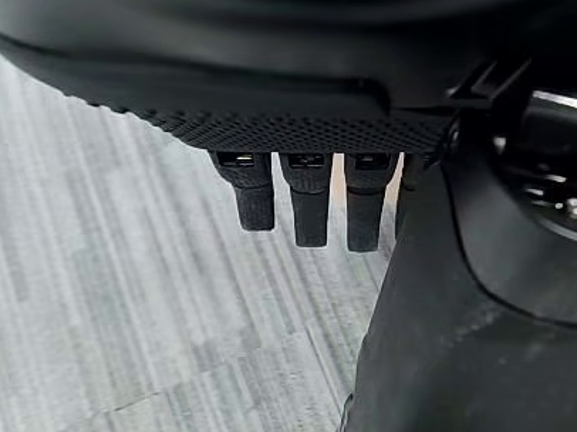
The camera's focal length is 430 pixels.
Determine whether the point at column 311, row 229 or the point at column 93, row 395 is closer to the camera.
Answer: the point at column 311, row 229
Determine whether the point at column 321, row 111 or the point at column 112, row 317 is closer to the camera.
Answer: the point at column 321, row 111
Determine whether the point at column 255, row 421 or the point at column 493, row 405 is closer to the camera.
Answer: the point at column 493, row 405
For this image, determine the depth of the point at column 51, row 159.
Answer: 76.4 cm
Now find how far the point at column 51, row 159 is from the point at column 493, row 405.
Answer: 82.4 cm
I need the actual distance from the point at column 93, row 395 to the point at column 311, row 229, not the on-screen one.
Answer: 60.4 cm
